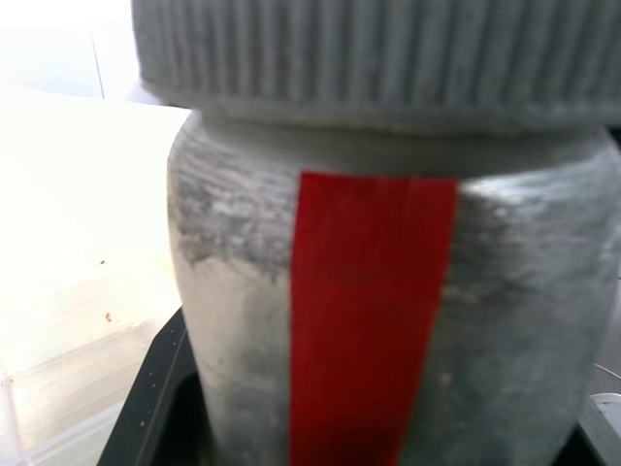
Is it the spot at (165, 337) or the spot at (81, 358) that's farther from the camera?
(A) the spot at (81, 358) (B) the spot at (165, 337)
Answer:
(A)
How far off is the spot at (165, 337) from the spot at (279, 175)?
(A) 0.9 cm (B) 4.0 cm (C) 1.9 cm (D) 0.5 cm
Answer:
(B)
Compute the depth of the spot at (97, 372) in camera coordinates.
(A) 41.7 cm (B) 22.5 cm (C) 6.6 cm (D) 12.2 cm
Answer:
(B)
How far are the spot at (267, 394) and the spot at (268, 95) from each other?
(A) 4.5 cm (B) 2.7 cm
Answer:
(A)
